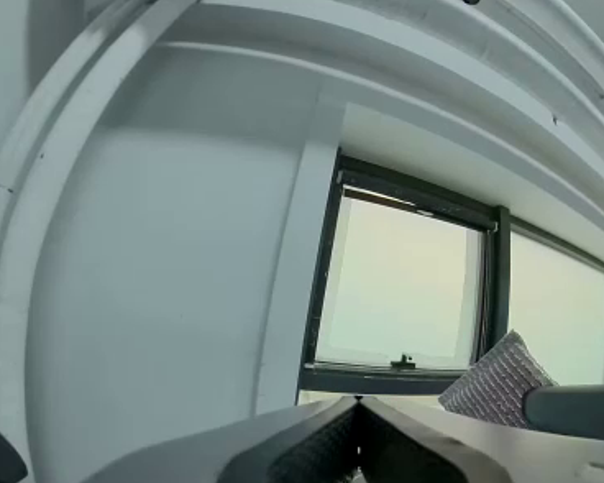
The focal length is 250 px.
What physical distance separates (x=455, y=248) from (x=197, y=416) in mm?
1200

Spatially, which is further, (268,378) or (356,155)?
(356,155)

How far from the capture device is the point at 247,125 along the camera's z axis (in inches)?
28.58

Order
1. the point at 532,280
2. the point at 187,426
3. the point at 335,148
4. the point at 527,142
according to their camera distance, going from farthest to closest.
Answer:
the point at 532,280 > the point at 527,142 > the point at 335,148 > the point at 187,426

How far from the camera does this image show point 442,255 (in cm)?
102.3

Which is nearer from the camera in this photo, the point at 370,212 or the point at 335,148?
the point at 335,148

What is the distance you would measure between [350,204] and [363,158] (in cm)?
20.9

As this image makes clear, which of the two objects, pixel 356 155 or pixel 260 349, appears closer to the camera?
pixel 260 349

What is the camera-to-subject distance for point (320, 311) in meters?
0.882

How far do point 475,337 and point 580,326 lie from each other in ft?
3.490

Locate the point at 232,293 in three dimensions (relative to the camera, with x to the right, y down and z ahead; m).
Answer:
(-0.173, 0.123, 0.602)

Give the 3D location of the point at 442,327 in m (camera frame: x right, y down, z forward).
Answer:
(0.624, 0.383, 0.943)

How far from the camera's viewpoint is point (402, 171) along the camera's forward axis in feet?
3.417

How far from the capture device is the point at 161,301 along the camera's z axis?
58.4 cm

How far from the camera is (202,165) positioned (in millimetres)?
683

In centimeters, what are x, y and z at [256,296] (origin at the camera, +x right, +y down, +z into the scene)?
(-11.3, 13.3, 60.4)

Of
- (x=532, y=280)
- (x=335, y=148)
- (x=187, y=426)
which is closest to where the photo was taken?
(x=187, y=426)

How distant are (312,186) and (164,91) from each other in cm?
60.1

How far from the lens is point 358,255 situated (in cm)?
99.7

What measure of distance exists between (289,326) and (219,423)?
0.307 meters

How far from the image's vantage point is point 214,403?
527 millimetres

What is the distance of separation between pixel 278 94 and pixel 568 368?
2.163 metres

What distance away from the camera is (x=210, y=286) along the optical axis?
603mm
